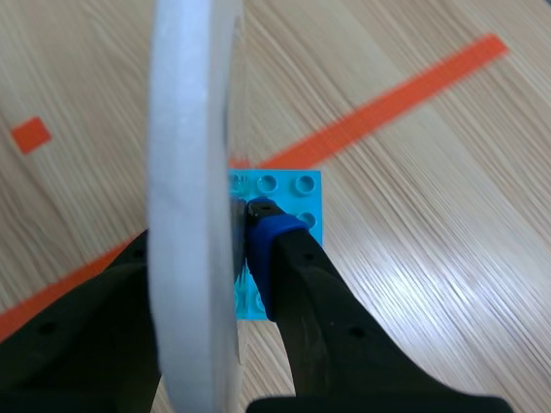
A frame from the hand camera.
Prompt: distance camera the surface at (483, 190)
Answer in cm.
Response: The camera is 26.1 cm from the surface at (483, 190).

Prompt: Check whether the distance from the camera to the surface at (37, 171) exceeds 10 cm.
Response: Yes.

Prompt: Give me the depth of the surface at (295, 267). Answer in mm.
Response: 88 mm, roughly.

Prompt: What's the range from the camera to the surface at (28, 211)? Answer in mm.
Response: Around 224 mm.

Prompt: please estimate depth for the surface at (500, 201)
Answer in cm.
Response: Close to 26.0 cm.

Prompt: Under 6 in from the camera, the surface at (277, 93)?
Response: No.

